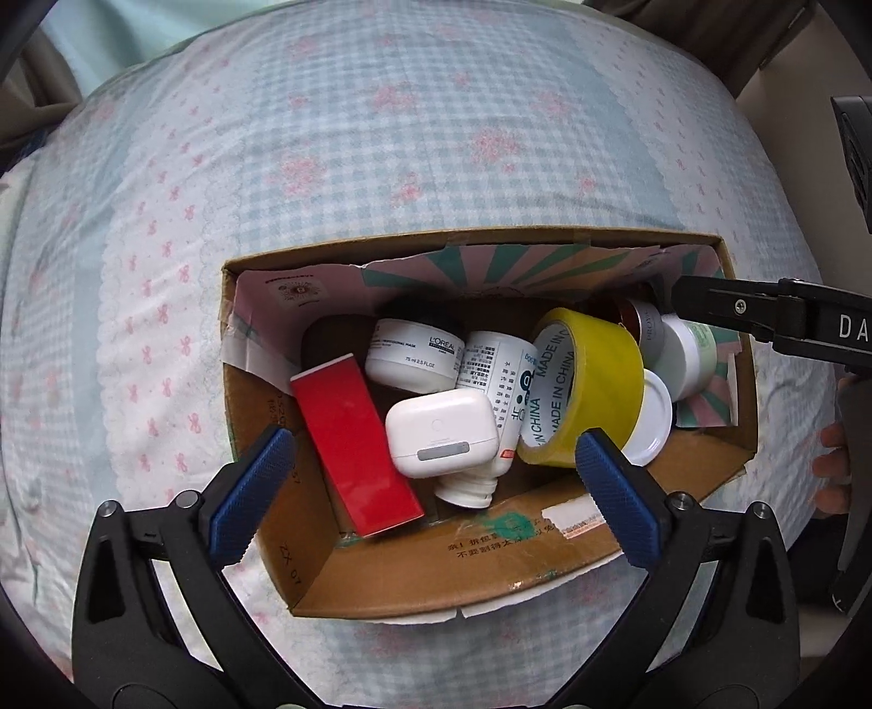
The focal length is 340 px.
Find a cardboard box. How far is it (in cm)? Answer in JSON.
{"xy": [436, 577], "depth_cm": 13.8}
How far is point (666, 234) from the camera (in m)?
0.163
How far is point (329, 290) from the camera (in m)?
0.171
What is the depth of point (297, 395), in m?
0.178
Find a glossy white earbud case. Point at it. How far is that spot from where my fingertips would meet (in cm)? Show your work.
Where the fingertips would meet: at (436, 424), depth ≈ 13.1 cm
Glossy white earbud case: at (440, 437), depth ≈ 17.7 cm
Ahead = object depth - fingertip depth = 17.7 - 13.1 = 4.6 cm
Right of the fingertips ≈ 0.2 cm
Down from the fingertips ≈ 2.0 cm
Distance = √(ahead² + right² + down²) = √(4.6² + 0.2² + 2.0²) = 5.0 cm
